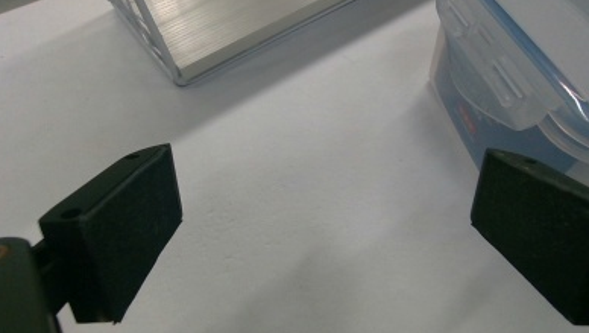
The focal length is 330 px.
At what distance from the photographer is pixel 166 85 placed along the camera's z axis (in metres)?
0.228

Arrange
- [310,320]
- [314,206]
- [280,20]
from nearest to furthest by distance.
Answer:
[310,320]
[314,206]
[280,20]

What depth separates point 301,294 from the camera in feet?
0.440

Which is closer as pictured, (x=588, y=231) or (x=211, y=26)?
(x=588, y=231)

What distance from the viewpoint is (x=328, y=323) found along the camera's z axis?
12.6cm

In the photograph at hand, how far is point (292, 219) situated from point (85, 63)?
8.51 inches

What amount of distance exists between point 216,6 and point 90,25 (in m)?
0.123

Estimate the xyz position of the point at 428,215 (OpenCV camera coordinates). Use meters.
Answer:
(0.061, 0.022, 0.148)

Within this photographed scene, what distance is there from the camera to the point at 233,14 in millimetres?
247

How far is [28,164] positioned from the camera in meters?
0.199

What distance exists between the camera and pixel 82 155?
19.8cm

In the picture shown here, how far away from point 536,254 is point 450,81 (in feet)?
0.378

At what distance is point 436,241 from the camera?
14.0cm

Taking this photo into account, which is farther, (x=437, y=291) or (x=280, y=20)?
(x=280, y=20)

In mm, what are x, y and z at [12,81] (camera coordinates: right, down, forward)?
(-212, -64, 253)

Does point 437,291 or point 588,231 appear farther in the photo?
point 437,291

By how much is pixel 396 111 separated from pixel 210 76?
127 millimetres

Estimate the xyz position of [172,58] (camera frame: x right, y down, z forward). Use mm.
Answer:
(-78, -69, 213)

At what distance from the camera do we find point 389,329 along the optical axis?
0.122 meters

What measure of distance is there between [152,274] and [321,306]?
7.6 cm

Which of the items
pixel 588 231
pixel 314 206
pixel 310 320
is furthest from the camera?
pixel 314 206

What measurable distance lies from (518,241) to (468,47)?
93mm

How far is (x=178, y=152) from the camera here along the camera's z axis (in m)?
0.190
